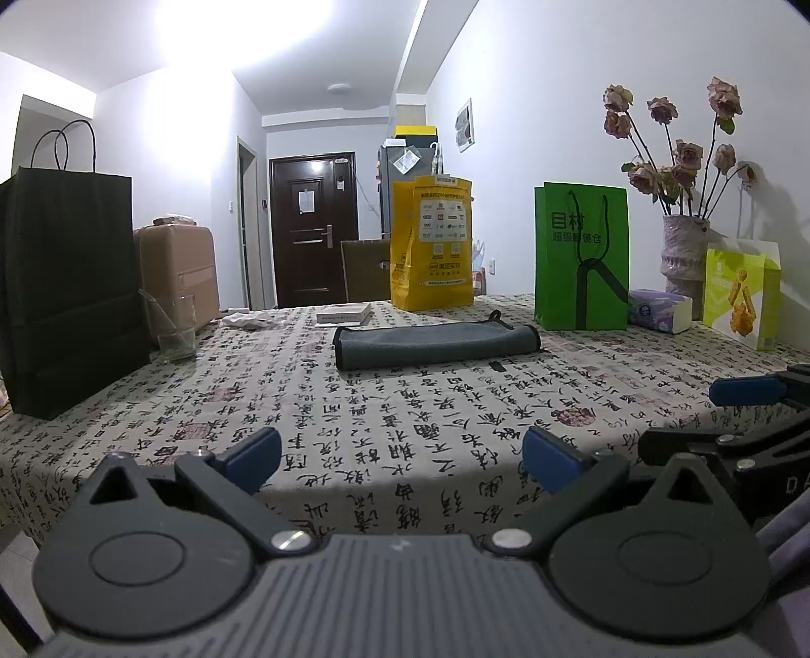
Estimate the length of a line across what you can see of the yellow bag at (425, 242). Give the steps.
Real size ≈ 19.4 cm
Endpoints: (390, 243), (470, 242)
Apparent size = √((470 − 390)² + (243 − 242)²) = 80 px
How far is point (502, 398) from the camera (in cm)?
39.6
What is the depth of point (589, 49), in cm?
95.8
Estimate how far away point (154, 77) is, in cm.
226.7
